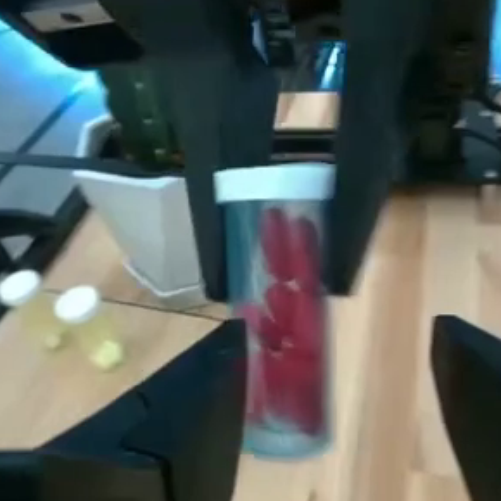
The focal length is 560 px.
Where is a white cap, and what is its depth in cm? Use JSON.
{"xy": [80, 301], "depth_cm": 35.6}
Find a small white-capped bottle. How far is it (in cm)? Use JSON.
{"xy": [23, 294], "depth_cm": 37.5}
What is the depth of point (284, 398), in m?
0.120
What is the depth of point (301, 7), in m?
0.153
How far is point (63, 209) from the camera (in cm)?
57.7
